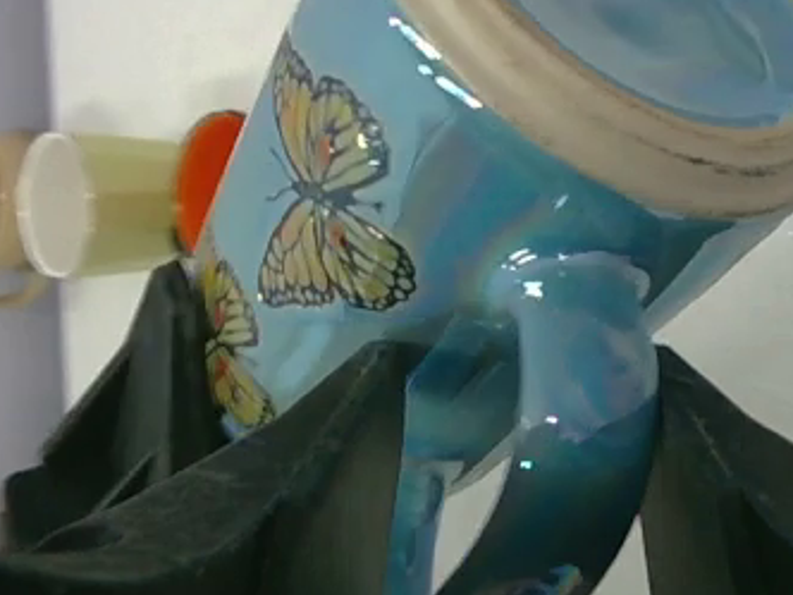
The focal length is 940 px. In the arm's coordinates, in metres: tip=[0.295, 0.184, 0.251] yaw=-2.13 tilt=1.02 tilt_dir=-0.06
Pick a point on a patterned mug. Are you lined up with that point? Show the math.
Patterned mug: at (548, 99)
Spot straight below the gripper: (516, 356)
Error right in the image ≈ 0.023 m
Error up in the image ≈ 0.037 m
Image right, in the arm's axes = (cos(yaw), sin(yaw)) = (cos(-2.13), sin(-2.13)) = (-0.531, -0.848)
Image up, in the arm's axes = (-sin(yaw), cos(yaw)) = (0.848, -0.531)
Move = error right × image right + error up × image up = 0.023 × (-0.531, -0.848) + 0.037 × (0.848, -0.531) = (0.019, -0.039) m
Target = tip + move = (0.295, 0.184) + (0.019, -0.039) = (0.314, 0.145) m
Length of the move = √(0.019² + (-0.039)²) = 0.043 m
Lined up (within 0.02 m)? 0.043 ≥ 0.02, so no
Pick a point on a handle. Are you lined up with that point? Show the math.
Handle: at (584, 438)
Spot straight below the gripper: (516, 356)
Error right in the image ≈ 0.030 m
Error up in the image ≈ -0.004 m
Image right, in the arm's axes = (cos(yaw), sin(yaw)) = (cos(-2.13), sin(-2.13)) = (-0.531, -0.848)
Image up, in the arm's axes = (-sin(yaw), cos(yaw)) = (0.848, -0.531)
Move = error right × image right + error up × image up = 0.030 × (-0.531, -0.848) + (-0.004) × (0.848, -0.531) = (-0.019, -0.023) m
Target = tip + move = (0.295, 0.184) + (-0.019, -0.023) = (0.276, 0.161) m
Length of the move = √((-0.019)² + (-0.023)²) = 0.030 m
Lined up (within 0.02 m)? 0.030 ≥ 0.02, so no
